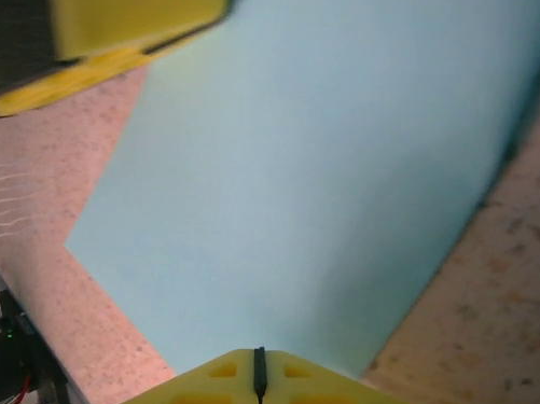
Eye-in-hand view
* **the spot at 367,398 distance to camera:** 6.8 centimetres
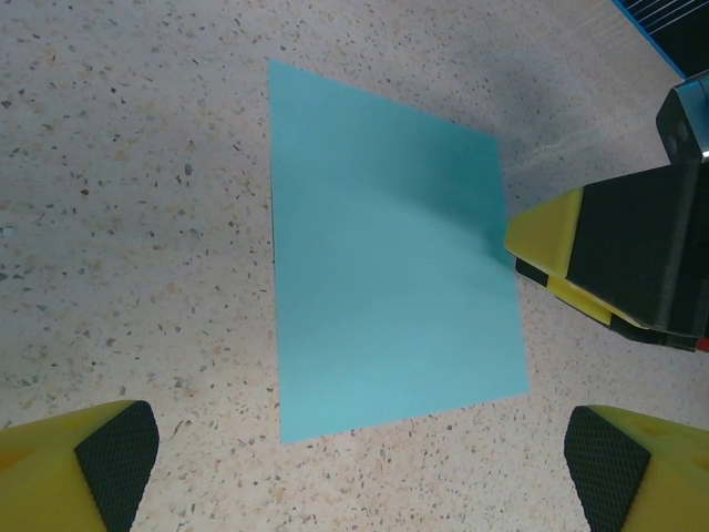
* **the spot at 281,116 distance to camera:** 22.1 centimetres
